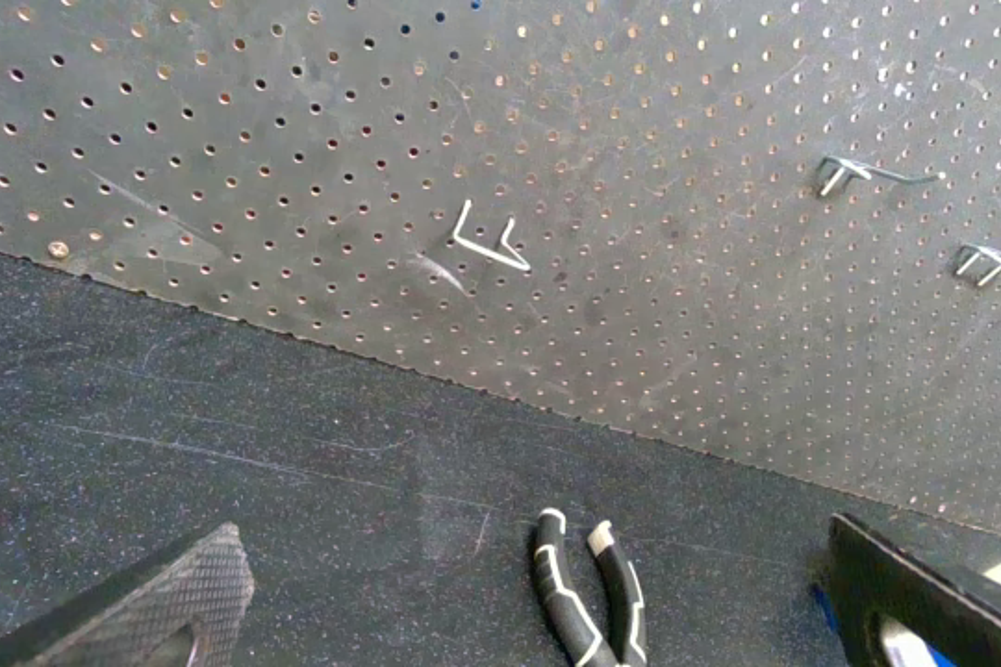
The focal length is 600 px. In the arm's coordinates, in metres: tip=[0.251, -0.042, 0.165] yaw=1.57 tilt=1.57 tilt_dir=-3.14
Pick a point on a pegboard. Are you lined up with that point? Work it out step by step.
Pegboard: pixel (227, 154)
Where the gripper would land if lowered vertically: below the image
Error right in the image: about -0.151 m
Error up in the image: about 0.224 m
Image right, in the arm's axes = (cos(yaw), sin(yaw)) = (cos(1.57), sin(1.57)) = (0.001, 1.000)
Image up, in the arm's axes = (-sin(yaw), cos(yaw)) = (-1.000, 0.001)
Move = error right * image right + error up * image up = -0.151 * (0.001, 1.000) + 0.224 * (-1.000, 0.001) = (-0.224, -0.151) m
Goal = tip + move = (0.251, -0.042) + (-0.224, -0.151) = (0.027, -0.193) m
Length of the move = sqrt((-0.224)^2 + (-0.151)^2) = 0.270 m
Lined up (within 0.02 m)? 0.270 >= 0.02, so no
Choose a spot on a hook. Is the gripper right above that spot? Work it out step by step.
Hook: pixel (473, 247)
Where the gripper would land if lowered vertically: below the image
Error right in the image: about -0.022 m
Error up in the image: about 0.264 m
Image right, in the arm's axes = (cos(yaw), sin(yaw)) = (cos(1.57), sin(1.57)) = (0.001, 1.000)
Image up, in the arm's axes = (-sin(yaw), cos(yaw)) = (-1.000, 0.001)
Move = error right * image right + error up * image up = -0.022 * (0.001, 1.000) + 0.264 * (-1.000, 0.001) = (-0.264, -0.022) m
Goal = tip + move = (0.251, -0.042) + (-0.264, -0.022) = (-0.013, -0.064) m
Length of the move = sqrt((-0.264)^2 + (-0.022)^2) = 0.265 m
Lined up (within 0.02 m)? 0.265 >= 0.02, so no
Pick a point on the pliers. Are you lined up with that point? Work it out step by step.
Pliers: pixel (621, 608)
Where the gripper would land if lowered vertically: below the image
Error right in the image: about 0.123 m
Error up in the image: about 0.138 m
Image right, in the arm's axes = (cos(yaw), sin(yaw)) = (cos(1.57), sin(1.57)) = (0.001, 1.000)
Image up, in the arm's axes = (-sin(yaw), cos(yaw)) = (-1.000, 0.001)
Move = error right * image right + error up * image up = 0.123 * (0.001, 1.000) + 0.138 * (-1.000, 0.001) = (-0.138, 0.123) m
Goal = tip + move = (0.251, -0.042) + (-0.138, 0.123) = (0.113, 0.081) m
Length of the move = sqrt((-0.138)^2 + 0.123^2) = 0.185 m
Lined up (within 0.02 m)? 0.185 >= 0.02, so no
